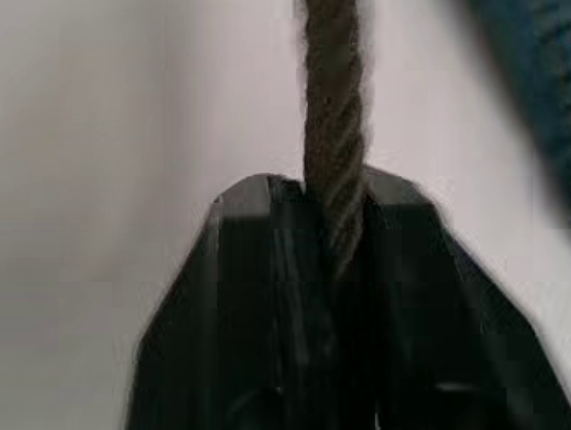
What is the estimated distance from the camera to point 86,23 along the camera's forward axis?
0.563ft

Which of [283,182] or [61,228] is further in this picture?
[61,228]

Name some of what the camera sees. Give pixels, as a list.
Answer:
- woven strap [331, 51]

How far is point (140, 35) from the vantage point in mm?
173

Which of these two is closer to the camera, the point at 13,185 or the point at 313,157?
the point at 313,157

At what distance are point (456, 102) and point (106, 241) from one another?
0.344 ft

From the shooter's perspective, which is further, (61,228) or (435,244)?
(61,228)

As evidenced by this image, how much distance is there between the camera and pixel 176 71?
173 mm

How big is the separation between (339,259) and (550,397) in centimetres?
2.4

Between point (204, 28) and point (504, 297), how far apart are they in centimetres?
13.2

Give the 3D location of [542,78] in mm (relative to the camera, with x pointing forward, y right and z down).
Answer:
(179, 72, -38)

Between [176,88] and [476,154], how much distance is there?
3.39 inches

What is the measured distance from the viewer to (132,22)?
174mm

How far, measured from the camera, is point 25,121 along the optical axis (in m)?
0.16

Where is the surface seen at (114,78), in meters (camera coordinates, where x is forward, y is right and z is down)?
(0.170, -0.047, -0.037)

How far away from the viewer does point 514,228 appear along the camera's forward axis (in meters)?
0.18

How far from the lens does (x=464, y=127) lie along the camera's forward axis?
0.18 meters

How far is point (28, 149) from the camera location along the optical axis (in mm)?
163
